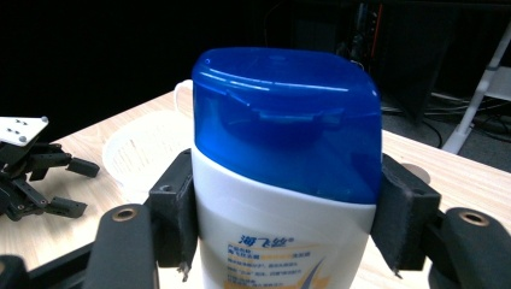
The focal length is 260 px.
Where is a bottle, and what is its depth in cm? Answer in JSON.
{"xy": [283, 181], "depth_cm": 6.6}
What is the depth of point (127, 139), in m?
0.343
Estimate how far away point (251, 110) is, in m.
0.061
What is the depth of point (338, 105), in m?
0.062
